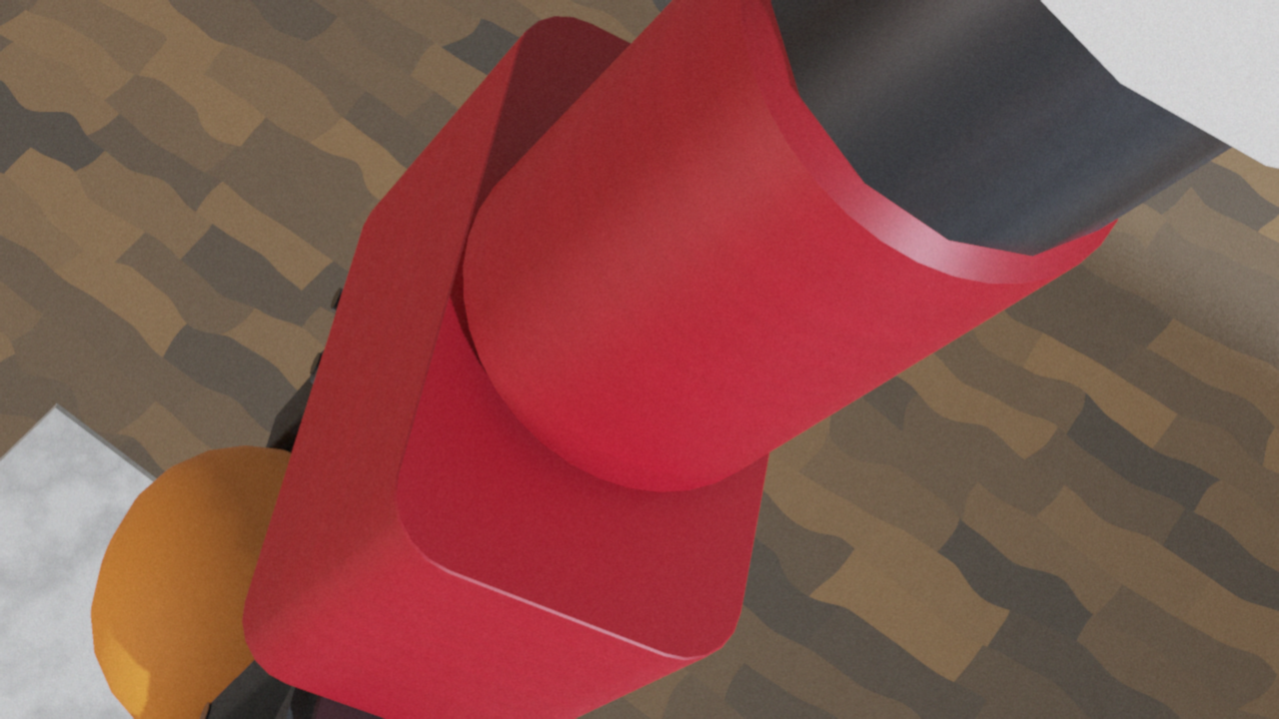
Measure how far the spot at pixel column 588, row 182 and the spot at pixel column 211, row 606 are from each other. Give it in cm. 17.1
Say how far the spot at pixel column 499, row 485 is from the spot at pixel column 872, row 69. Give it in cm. 8.8
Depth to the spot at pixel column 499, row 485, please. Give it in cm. 25.2
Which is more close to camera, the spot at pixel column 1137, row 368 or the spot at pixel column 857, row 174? spot at pixel column 857, row 174
